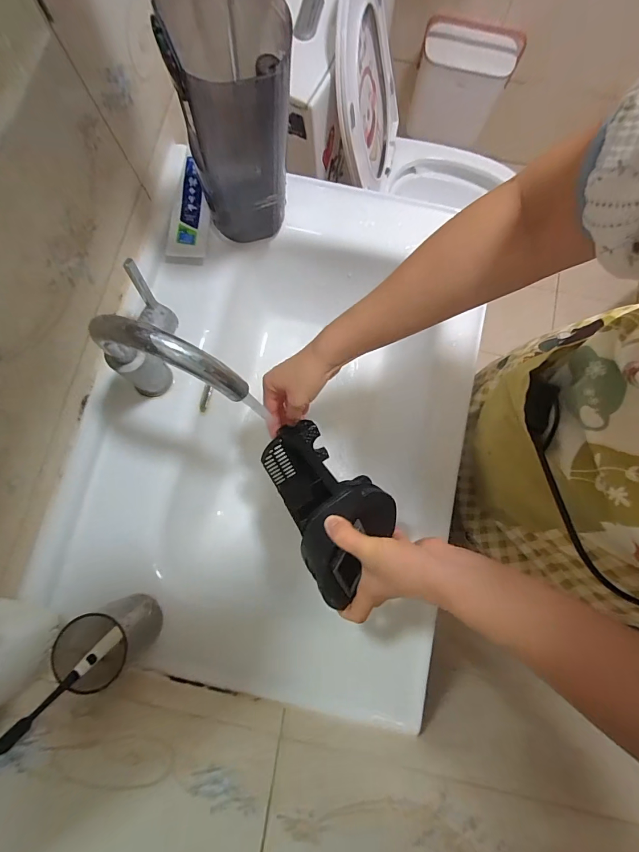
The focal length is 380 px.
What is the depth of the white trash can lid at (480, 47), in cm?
110.7
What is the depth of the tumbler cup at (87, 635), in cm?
40.5
